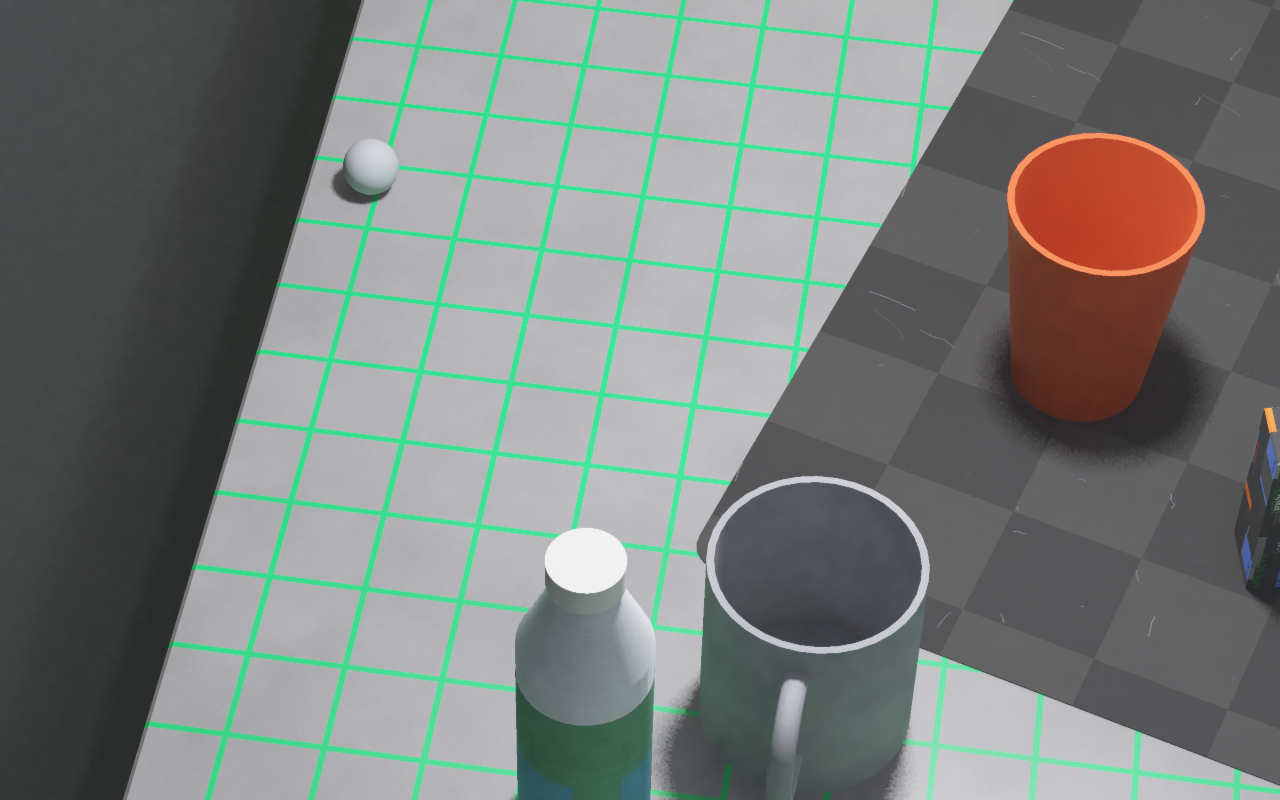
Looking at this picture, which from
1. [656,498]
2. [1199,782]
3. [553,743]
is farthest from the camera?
[656,498]

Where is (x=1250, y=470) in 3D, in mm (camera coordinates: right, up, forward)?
(256, -30, 1417)

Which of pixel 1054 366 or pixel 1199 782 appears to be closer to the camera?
pixel 1199 782

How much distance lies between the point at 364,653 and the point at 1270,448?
0.383m

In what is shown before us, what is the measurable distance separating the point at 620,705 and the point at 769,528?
13.3 cm

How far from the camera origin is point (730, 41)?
1645 mm

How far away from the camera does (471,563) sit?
143.6 cm

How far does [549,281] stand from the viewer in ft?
5.056

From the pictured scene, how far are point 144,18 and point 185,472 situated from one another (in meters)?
0.280

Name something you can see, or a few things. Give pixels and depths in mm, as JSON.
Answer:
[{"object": "bottle", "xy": [584, 678], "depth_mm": 1246}, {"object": "cup", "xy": [1099, 224], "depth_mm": 1484}]

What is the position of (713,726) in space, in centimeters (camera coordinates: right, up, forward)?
(3.0, -13.2, 136.6)

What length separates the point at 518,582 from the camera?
143.0 centimetres

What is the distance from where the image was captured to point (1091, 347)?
1.444 m

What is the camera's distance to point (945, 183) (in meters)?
1.585

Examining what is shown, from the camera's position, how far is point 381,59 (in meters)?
1.633

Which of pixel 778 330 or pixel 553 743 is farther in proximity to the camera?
pixel 778 330

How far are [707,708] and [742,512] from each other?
0.281 feet

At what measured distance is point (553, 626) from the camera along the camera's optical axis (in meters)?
1.241
